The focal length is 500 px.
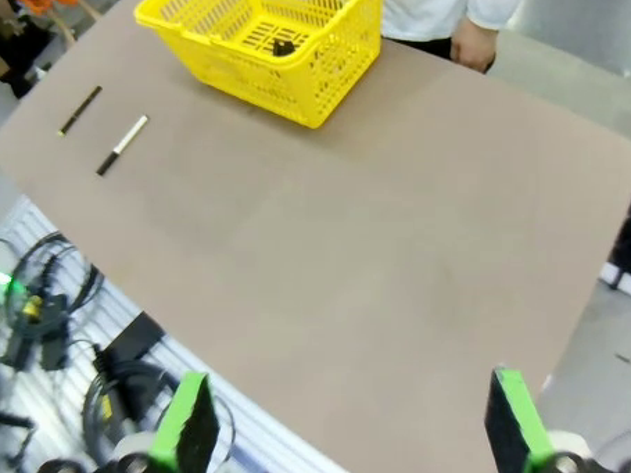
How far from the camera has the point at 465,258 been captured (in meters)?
0.626

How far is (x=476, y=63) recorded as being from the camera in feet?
2.911

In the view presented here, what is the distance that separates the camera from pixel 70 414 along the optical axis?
819 mm

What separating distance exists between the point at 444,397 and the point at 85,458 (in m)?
0.637

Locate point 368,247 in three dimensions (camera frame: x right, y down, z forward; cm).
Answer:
(6.9, 1.5, 66.4)

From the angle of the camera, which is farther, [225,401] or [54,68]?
[54,68]

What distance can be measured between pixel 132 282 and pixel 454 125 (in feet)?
1.755

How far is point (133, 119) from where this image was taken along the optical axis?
0.885m

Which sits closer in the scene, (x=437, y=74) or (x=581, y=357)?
(x=437, y=74)

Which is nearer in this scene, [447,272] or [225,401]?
[447,272]

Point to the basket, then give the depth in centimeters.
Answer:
[266, 4], 88.8 centimeters

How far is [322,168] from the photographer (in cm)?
73.5

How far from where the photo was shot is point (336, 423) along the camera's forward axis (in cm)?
57.6

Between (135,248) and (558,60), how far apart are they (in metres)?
1.839

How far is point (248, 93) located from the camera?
78.0 centimetres

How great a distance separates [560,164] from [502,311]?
0.235 meters

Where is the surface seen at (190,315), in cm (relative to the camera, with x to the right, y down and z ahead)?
(-17.4, 11.0, 68.2)

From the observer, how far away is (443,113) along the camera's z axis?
2.392ft
